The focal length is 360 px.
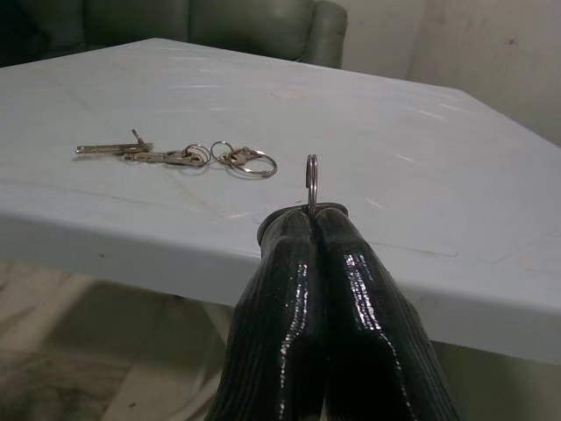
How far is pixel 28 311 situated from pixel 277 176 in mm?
1112

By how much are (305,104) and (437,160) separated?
20.0 cm

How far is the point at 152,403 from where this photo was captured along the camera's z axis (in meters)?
0.83

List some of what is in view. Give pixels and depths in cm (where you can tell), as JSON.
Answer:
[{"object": "keys", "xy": [175, 156], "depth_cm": 27.1}, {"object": "small metal ring", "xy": [310, 179]}]

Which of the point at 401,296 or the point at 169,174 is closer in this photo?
the point at 401,296

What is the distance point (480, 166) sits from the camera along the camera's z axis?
0.36 meters

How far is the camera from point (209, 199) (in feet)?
0.72

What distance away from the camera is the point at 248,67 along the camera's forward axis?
0.71 meters

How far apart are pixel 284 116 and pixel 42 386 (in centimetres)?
89.1

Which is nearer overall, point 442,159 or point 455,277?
point 455,277

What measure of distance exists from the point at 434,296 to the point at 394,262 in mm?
30

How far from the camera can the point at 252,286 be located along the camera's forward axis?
0.221 ft

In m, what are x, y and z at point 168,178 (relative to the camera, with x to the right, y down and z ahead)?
(-0.075, -0.019, 0.241)

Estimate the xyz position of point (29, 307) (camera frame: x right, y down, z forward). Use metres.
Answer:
(-0.740, 0.300, 1.048)

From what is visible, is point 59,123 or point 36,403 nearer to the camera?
point 59,123

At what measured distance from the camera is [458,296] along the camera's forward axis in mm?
191

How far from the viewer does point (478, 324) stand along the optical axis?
0.20m

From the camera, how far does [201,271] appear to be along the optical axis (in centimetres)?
20.5
